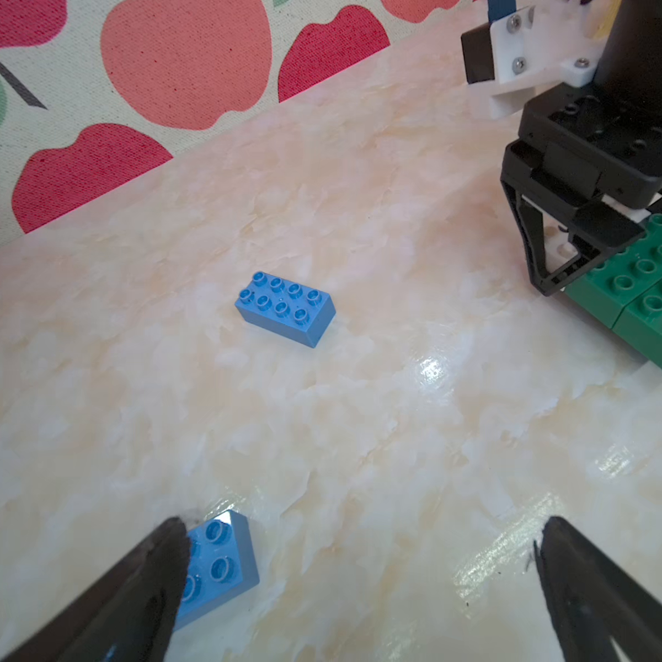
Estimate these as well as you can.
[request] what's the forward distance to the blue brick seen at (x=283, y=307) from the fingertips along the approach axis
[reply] 16.6 cm.
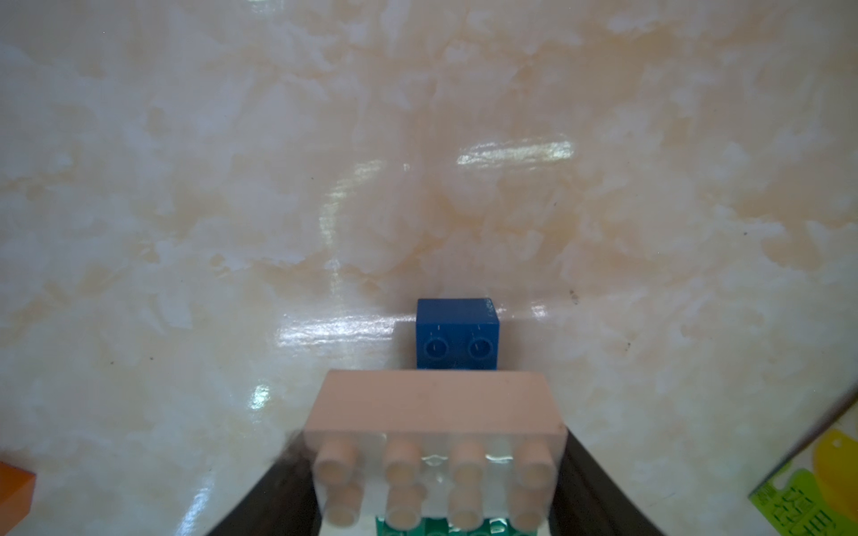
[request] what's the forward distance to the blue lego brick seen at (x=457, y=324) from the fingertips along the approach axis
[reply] 2.5 cm.
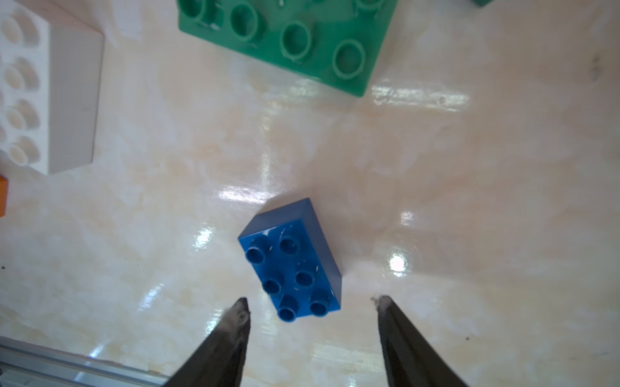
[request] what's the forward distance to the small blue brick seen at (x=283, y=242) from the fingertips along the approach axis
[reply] 1.0 cm.
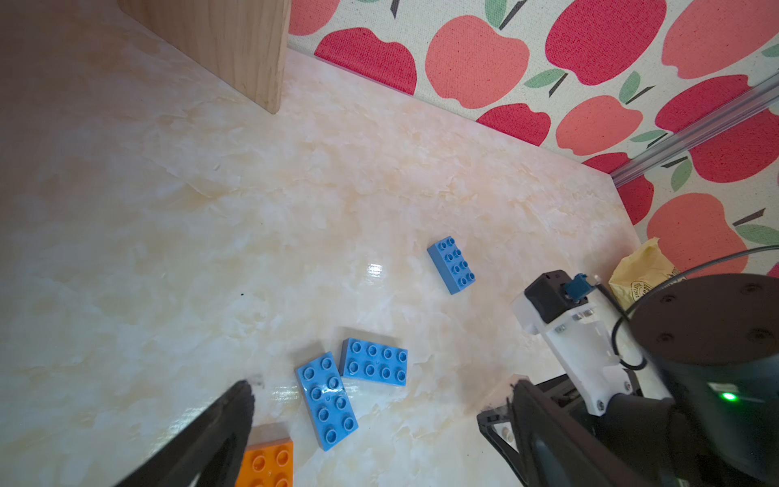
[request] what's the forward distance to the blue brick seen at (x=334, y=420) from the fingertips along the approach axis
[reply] 7.7 cm.
